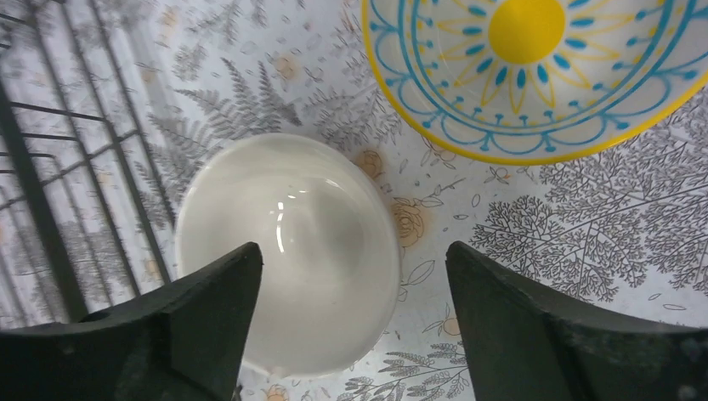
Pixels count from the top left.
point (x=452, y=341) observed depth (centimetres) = 21.5
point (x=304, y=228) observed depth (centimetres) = 23.2
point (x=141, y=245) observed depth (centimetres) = 27.7
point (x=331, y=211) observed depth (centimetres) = 22.7
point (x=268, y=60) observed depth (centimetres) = 23.4
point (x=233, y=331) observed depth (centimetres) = 11.7
